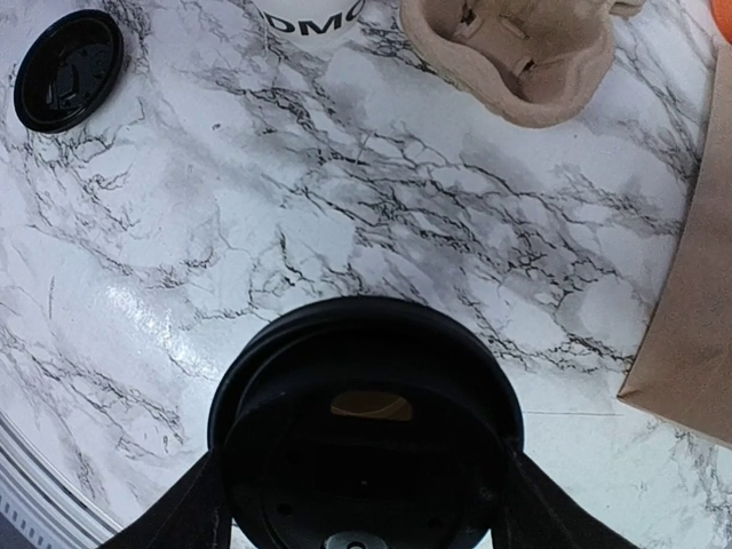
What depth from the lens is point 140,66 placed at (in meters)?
0.205

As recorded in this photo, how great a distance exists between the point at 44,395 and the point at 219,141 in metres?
0.219

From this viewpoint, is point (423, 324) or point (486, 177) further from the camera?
point (486, 177)

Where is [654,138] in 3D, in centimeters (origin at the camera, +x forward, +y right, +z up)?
(21.3, 21.0, 9.3)

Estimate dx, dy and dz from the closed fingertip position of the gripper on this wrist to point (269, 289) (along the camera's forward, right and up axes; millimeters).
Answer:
(118, -49, 42)

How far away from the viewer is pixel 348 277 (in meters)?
0.212

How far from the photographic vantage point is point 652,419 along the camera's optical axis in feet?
0.725

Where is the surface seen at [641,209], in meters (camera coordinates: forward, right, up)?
(0.214, 0.190, 0.041)

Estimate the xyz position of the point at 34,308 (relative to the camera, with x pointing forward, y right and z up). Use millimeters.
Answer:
(209, -223, -26)

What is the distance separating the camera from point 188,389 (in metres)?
0.213

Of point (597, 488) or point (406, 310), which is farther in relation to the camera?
point (597, 488)

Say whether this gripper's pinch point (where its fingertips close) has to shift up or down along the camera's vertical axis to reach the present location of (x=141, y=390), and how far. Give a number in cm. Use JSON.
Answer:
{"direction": "down", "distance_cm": 2.2}

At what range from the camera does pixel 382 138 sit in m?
0.210

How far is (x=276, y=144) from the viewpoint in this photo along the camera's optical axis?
0.209m

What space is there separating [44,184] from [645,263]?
0.410 m

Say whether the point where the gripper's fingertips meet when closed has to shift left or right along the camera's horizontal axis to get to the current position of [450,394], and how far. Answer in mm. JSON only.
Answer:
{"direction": "right", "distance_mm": 19}

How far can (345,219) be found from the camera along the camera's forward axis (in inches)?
8.31

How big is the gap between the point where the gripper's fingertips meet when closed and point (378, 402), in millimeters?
29

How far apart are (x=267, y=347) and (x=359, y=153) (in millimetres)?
144

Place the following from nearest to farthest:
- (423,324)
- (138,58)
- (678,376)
(423,324) < (678,376) < (138,58)

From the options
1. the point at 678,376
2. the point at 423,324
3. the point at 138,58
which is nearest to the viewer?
the point at 423,324

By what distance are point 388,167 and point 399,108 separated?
3.6 cm

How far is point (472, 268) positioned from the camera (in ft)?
0.701

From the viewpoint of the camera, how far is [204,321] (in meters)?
0.212

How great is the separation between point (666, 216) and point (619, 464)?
0.182 m

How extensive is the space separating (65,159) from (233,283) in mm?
149

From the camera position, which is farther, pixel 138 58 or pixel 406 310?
pixel 138 58
